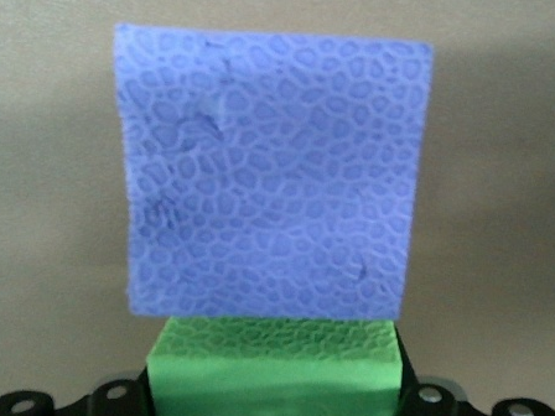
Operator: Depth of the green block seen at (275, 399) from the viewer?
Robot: 11.4 cm, roughly.
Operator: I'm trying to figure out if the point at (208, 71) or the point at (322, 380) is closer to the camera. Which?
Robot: The point at (208, 71) is nearer.
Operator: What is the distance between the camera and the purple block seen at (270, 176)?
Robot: It's about 9.2 cm away.
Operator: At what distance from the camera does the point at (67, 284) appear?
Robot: 17.2 cm from the camera.
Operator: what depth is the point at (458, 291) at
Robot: 16.9 cm from the camera.
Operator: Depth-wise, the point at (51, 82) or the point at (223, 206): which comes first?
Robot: The point at (223, 206), by the look of it.
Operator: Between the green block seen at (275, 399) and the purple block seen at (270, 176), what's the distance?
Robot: I'd say 5.5 cm.
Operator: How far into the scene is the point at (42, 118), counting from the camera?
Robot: Somewhere near 15.2 cm.
